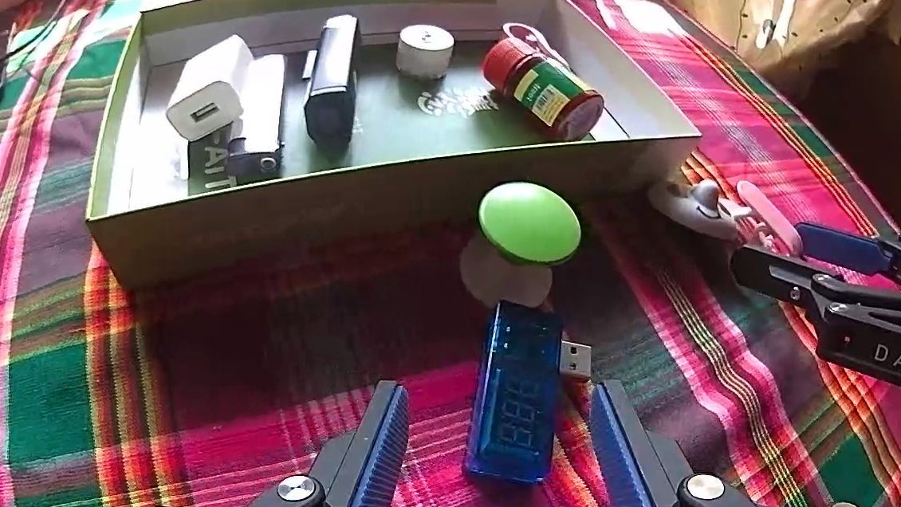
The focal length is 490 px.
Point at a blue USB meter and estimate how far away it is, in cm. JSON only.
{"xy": [517, 395], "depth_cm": 13.5}
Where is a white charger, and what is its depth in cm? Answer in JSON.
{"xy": [212, 100], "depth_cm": 16.3}
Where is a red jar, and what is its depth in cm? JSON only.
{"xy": [547, 92], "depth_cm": 20.7}
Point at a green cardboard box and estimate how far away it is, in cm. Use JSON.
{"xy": [371, 196], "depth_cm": 15.1}
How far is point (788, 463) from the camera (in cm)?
15.6
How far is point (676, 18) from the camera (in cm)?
41.7
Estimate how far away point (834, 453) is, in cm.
16.2
